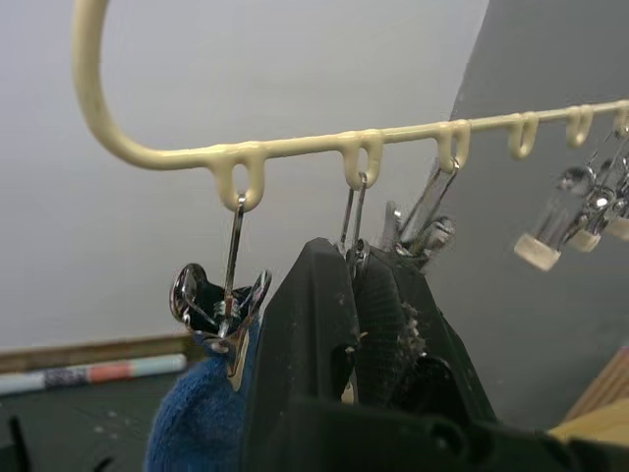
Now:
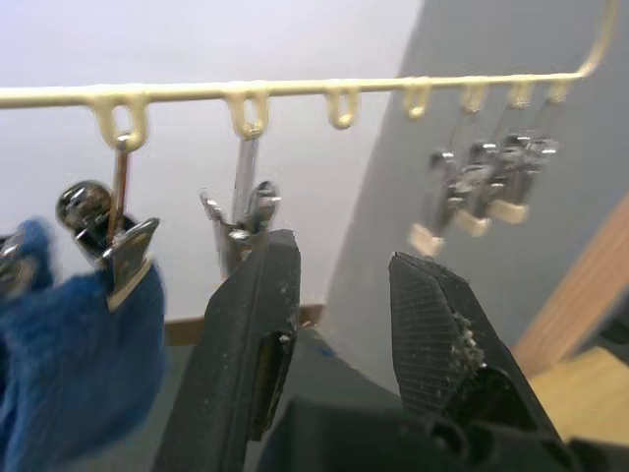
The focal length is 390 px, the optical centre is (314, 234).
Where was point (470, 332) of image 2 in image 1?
on the gripper
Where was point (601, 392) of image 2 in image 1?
out of view
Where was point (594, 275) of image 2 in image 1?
out of view
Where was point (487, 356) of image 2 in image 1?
on the gripper
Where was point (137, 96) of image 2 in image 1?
moved
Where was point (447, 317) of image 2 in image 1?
on the gripper
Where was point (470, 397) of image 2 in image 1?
on the gripper
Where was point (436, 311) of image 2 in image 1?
on the gripper
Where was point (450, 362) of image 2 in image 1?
on the gripper
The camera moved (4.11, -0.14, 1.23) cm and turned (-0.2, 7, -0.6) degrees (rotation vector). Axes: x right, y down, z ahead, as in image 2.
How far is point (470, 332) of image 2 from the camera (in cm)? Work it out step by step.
Match in image 1: it moves with the camera, so can't triangulate
Depth ~ 6.9 cm
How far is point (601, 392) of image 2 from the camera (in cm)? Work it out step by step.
Match in image 1: out of view, so can't triangulate
Depth ~ 36.3 cm
